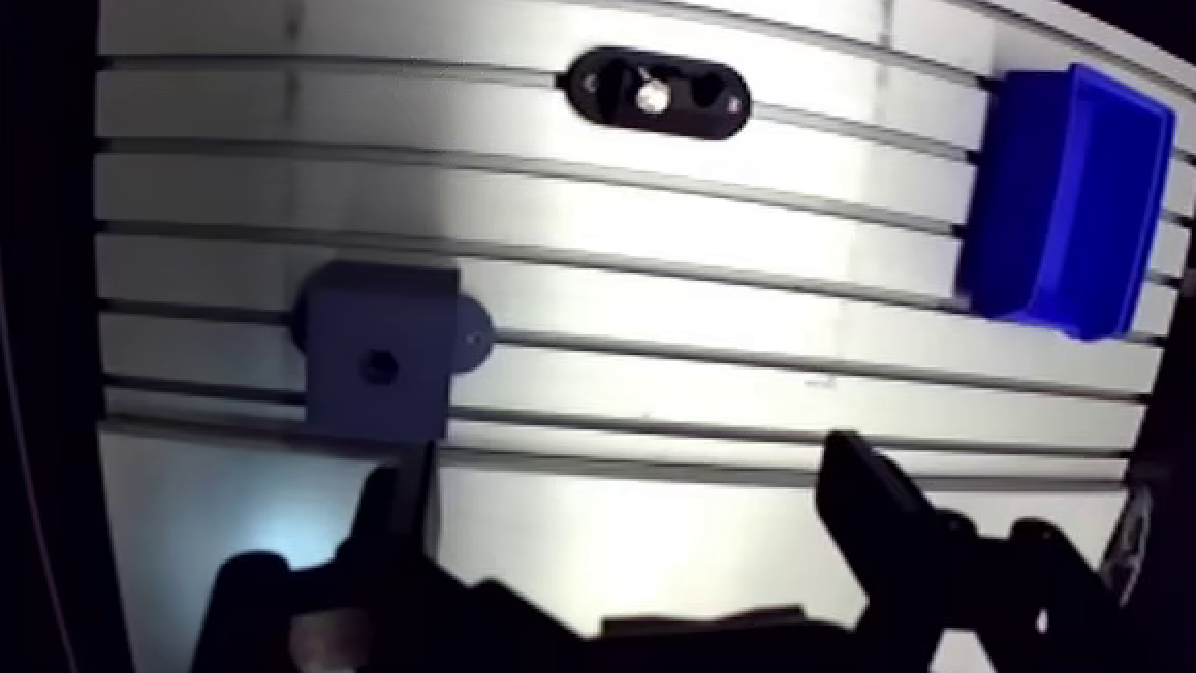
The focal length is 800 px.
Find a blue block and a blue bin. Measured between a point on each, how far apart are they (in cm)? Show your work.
Blue block: pixel (381, 306), depth ≈ 38.5 cm
Blue bin: pixel (1046, 205), depth ≈ 37.3 cm
Offset across the image ≈ 38.2 cm
Depth offset = 38.5 − 37.3 = 1.2 cm
Straight-line distance = √(offset across the image² + depth offset²) = √(38.2² + 1.2²) = 38.2 cm
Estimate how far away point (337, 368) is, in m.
0.394
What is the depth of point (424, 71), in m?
0.419
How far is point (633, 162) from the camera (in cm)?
43.3
